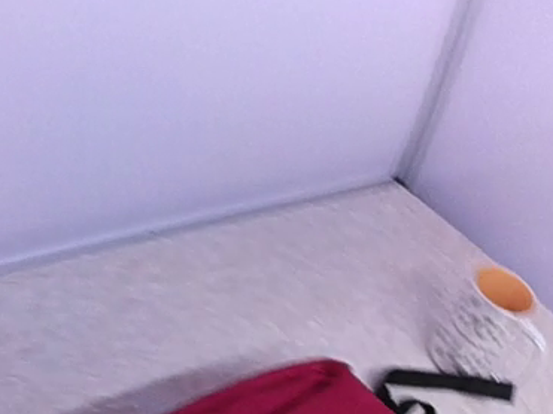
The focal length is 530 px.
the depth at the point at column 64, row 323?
about 50.1 centimeters
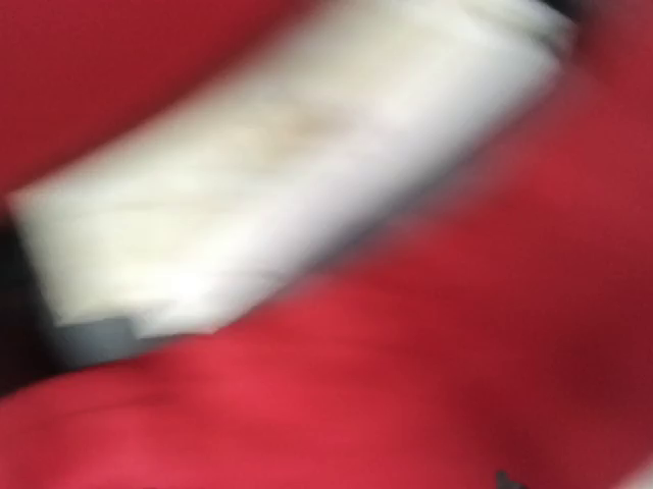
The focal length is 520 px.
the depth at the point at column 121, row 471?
about 16.8 centimeters
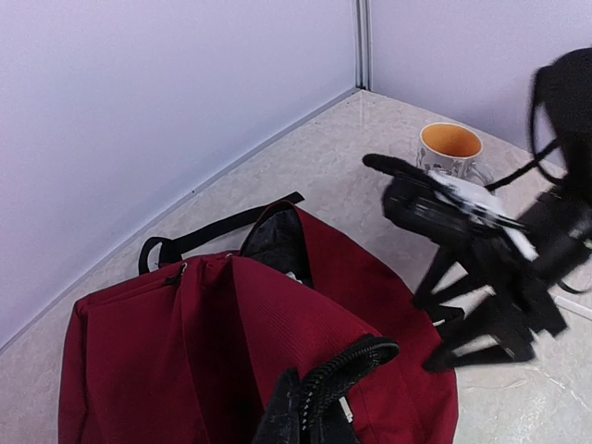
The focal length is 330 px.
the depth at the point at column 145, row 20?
about 37.2 centimeters
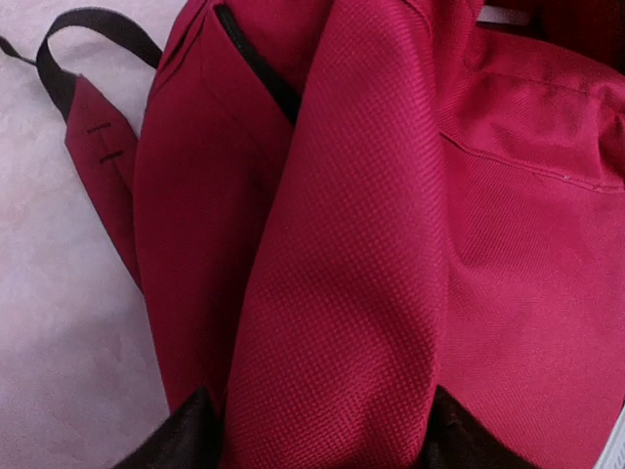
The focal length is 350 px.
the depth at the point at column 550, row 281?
about 12.8 centimeters
